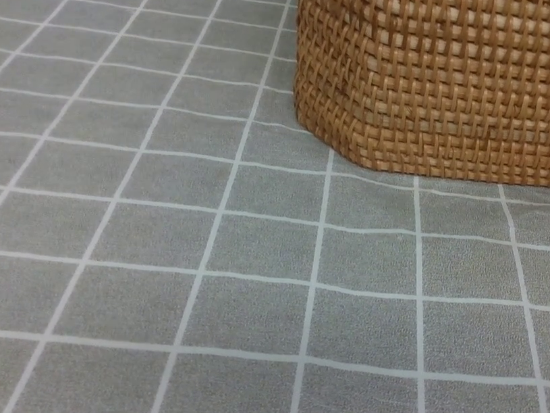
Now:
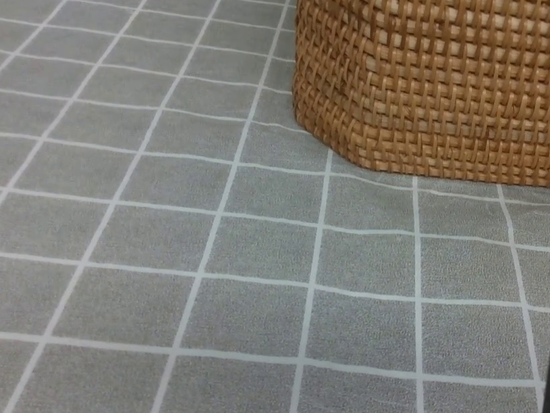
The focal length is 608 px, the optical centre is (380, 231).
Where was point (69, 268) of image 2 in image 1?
[70, 267]
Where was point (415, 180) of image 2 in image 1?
[416, 179]
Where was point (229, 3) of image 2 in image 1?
[230, 2]
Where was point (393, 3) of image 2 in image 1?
[395, 2]
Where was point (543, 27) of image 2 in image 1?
[545, 27]
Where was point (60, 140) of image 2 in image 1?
[61, 139]
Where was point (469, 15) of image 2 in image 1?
[470, 15]
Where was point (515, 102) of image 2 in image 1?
[516, 102]
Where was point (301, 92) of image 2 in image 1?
[303, 92]
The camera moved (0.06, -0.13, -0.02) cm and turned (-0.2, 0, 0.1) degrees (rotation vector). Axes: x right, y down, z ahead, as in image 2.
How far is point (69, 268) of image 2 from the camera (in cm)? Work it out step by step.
Same point in image 1: (70, 267)
Lens distortion: small
With the camera's turn undone = (70, 267) rotated by (0.2, 0, -0.1) degrees = (70, 265)
Disparity in y = 265 - 268 = -3 px, too small to triangulate
Estimated depth ≈ 25.6 cm
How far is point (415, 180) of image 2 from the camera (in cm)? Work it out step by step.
Same point in image 1: (416, 179)
Lens distortion: small
With the camera's turn undone = (416, 179) rotated by (0.2, 0, -0.1) degrees = (416, 177)
Disparity in y = 177 - 180 = -3 px, too small to triangulate
Estimated depth ≈ 33.2 cm
